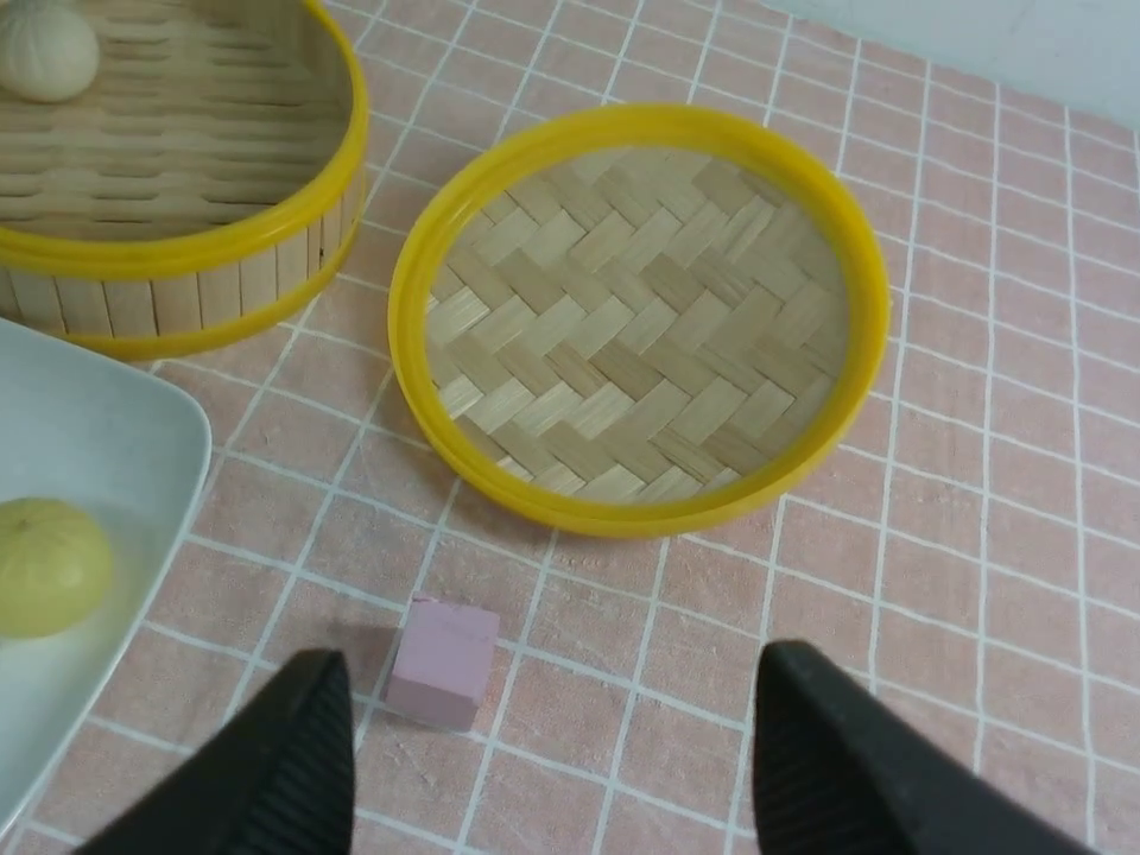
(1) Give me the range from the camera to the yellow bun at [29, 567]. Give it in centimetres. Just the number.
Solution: 38.0
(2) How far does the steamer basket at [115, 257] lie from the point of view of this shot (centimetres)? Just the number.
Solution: 43.6
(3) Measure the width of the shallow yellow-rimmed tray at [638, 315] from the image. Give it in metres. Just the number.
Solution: 0.225
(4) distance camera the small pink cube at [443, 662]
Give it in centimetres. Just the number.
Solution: 39.2
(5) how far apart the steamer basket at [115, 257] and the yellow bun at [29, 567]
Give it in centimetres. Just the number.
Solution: 13.2
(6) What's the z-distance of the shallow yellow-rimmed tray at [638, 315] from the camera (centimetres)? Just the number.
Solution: 52.0
